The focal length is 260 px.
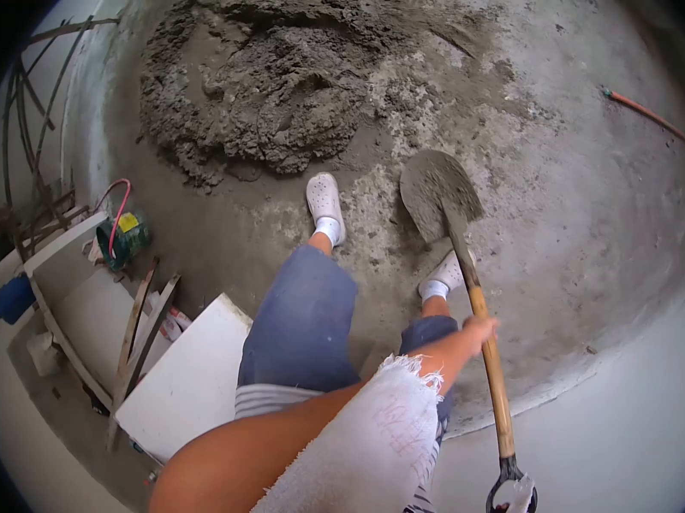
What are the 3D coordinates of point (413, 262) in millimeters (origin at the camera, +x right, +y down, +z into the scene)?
(260, 20, 943)

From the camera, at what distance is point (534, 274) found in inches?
31.84

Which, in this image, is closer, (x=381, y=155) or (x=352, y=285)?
(x=352, y=285)

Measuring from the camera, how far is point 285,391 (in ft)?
1.357

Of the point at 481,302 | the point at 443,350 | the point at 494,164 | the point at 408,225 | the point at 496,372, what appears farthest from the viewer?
the point at 408,225

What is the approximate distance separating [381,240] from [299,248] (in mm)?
354

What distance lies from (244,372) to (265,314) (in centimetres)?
12.2

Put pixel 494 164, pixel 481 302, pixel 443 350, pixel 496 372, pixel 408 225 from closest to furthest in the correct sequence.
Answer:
pixel 443 350
pixel 496 372
pixel 481 302
pixel 494 164
pixel 408 225

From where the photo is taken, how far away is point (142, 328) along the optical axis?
3.937 ft

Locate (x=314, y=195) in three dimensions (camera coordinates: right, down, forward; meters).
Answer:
(-0.094, -0.205, 0.869)

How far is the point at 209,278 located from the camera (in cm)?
142.1

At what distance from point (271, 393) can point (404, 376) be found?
32.6cm

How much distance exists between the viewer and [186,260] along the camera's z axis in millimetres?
1427

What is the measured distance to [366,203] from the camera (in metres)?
0.890

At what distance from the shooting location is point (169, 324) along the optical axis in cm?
158.9

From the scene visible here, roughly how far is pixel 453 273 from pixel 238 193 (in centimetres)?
90.7

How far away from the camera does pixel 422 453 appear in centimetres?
12.7

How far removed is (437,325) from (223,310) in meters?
1.082

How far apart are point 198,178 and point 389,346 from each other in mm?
1163

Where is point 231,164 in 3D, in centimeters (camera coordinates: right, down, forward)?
(-44.6, -37.3, 94.3)

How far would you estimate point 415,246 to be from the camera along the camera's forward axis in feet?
2.981

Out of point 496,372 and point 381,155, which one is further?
point 381,155

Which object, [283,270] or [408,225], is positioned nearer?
[283,270]
